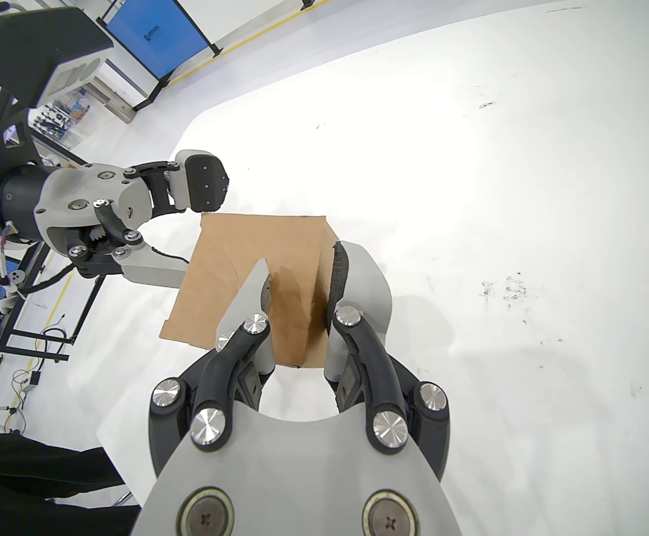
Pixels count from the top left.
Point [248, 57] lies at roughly 222 cm from the camera.
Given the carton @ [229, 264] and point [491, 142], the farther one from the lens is point [491, 142].
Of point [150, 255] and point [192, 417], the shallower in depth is point [192, 417].
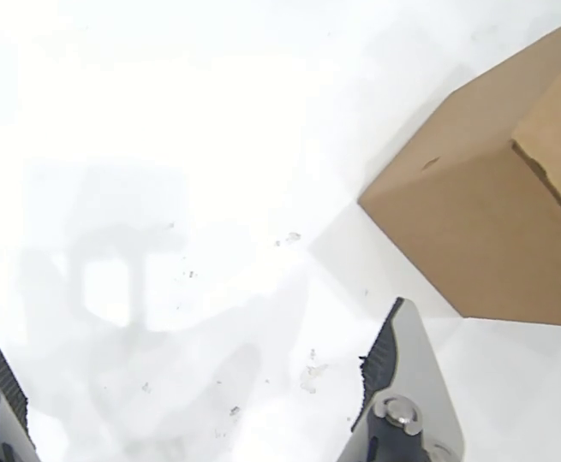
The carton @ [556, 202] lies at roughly 14 cm from the camera.
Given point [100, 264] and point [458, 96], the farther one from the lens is point [458, 96].
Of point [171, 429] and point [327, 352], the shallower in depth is point [171, 429].
